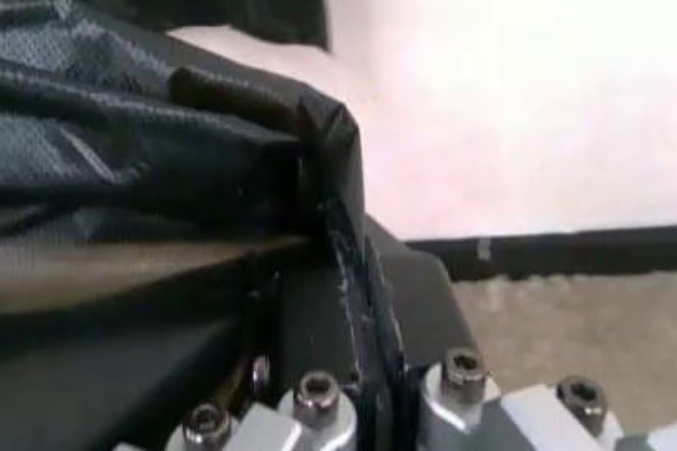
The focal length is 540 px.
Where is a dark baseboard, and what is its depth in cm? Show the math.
Pixel: (654, 249)
Edges: (614, 230), (616, 274)
Size in pixels = √((616 − 614)² + (274 − 230)²) = 44 px
Real size ≈ 4.4 cm
Depth = focal length × real size ÷ size in pixels = 540 × 4.4 ÷ 44 = 54.0 cm
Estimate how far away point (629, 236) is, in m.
0.51
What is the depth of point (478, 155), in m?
0.47
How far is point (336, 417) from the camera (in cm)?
8.8
